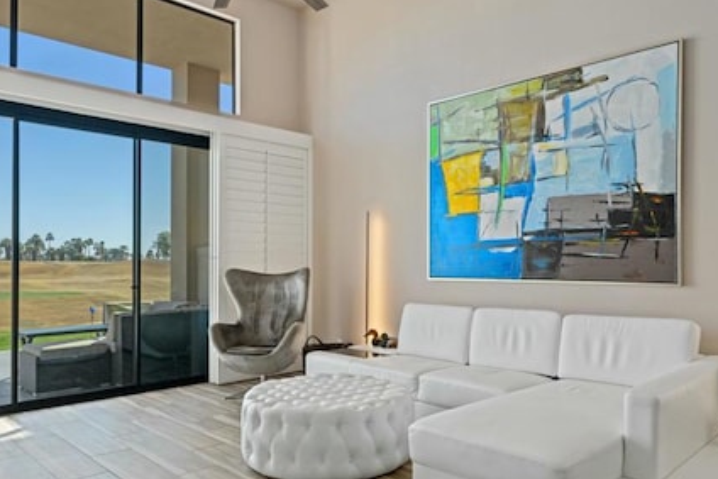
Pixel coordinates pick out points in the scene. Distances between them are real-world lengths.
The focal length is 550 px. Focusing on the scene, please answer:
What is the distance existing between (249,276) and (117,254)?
115 centimetres

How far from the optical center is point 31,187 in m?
4.49

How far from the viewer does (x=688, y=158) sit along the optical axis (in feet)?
11.0

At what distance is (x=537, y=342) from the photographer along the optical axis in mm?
3680

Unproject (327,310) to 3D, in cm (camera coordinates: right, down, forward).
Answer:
(-33, 77, 593)

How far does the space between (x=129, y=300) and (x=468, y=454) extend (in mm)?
3716

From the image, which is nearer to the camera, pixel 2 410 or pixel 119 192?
pixel 2 410

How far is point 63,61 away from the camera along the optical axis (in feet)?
15.4

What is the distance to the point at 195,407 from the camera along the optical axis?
175 inches

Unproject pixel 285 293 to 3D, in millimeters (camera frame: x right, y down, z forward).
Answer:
(-701, 526, 5283)

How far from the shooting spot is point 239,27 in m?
5.94

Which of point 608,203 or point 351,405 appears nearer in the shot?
point 351,405

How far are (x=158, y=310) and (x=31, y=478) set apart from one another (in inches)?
90.7

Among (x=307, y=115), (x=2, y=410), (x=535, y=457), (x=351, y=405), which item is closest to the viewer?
(x=535, y=457)

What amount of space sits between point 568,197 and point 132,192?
3.69 meters

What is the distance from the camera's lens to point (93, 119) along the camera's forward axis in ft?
15.8

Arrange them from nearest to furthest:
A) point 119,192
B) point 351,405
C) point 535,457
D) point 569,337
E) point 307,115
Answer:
point 535,457 < point 351,405 < point 569,337 < point 119,192 < point 307,115

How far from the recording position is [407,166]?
5114mm

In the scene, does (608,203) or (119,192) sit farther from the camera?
(119,192)

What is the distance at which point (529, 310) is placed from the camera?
154 inches

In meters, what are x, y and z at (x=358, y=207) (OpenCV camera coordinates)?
(0.00, -0.32, 5.62)

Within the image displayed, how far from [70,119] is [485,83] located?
342 cm

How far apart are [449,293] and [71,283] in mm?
3152
